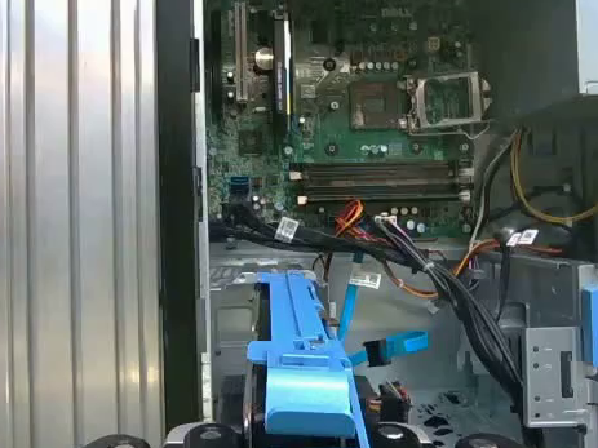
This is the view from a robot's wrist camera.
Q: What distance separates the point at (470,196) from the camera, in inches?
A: 18.3 in
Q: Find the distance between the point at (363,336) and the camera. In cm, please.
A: 48.2 cm
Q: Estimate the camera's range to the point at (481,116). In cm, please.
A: 44.2 cm
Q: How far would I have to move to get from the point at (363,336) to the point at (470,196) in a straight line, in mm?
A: 158 mm
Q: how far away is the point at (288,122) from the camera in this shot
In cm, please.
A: 39.4 cm
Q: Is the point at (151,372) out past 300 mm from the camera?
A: yes
